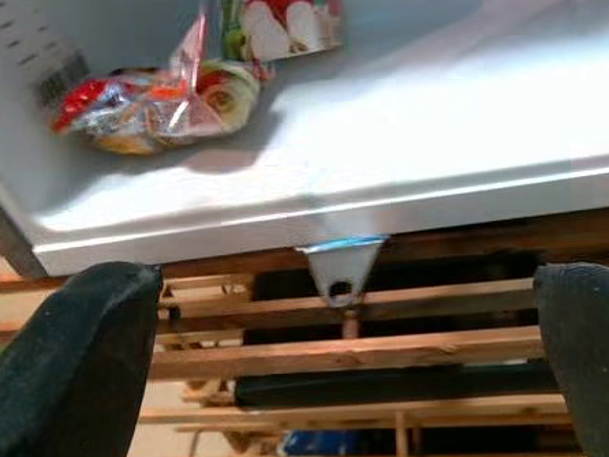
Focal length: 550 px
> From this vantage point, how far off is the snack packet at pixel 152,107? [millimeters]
Somewhere near 306 millimeters.
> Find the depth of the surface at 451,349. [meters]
The camera is 0.234 meters from the surface at 451,349.
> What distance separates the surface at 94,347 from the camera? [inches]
2.7 inches or so.
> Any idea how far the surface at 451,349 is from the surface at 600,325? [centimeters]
It comes to 16.0 centimeters.
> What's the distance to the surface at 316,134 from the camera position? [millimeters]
That's 311 millimeters.
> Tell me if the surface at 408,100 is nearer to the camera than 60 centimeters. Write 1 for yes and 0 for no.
1
